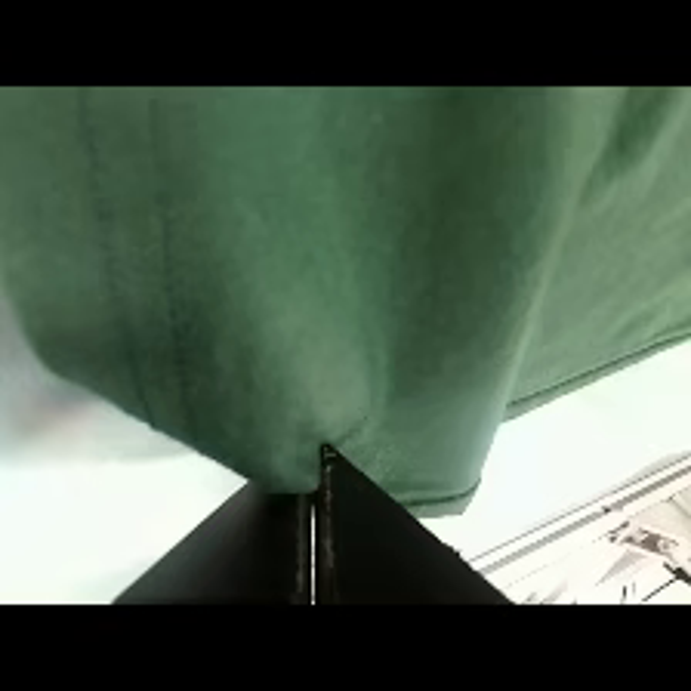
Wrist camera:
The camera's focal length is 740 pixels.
**Question:** Is the gap between the camera and the spot at x=44, y=569 smaller than 100 mm? (Y/N)
**Answer:** N.

